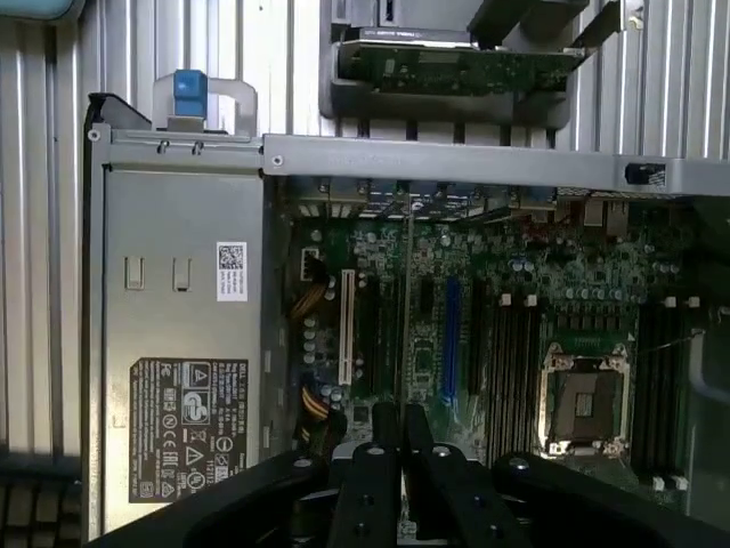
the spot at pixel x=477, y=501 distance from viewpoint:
0.085 m
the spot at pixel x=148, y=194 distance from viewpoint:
0.188 m
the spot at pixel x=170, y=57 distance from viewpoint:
0.344 m
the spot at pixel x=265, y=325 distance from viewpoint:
0.211 m
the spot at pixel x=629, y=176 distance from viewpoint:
0.203 m
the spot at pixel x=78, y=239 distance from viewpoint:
0.344 m
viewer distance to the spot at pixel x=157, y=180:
0.188 m
